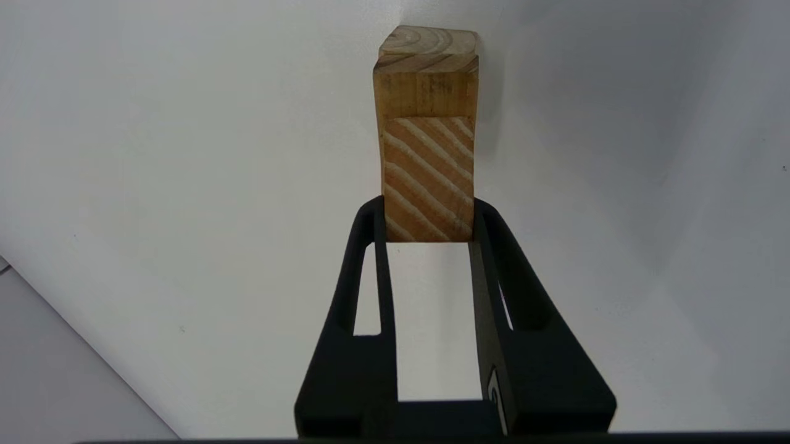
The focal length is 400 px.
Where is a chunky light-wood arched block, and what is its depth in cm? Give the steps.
Location: (427, 153)
Endpoints: (378, 133), (474, 135)
Span in pixels = √((474 − 378)² + (135 − 133)²) = 96 px
True span ≈ 2.4 cm
Depth = focal length × true span / span in pixels = 400 × 2.4 / 96 = 10.0 cm
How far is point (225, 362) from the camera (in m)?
0.368
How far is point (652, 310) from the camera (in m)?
0.196
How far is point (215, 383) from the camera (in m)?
0.407
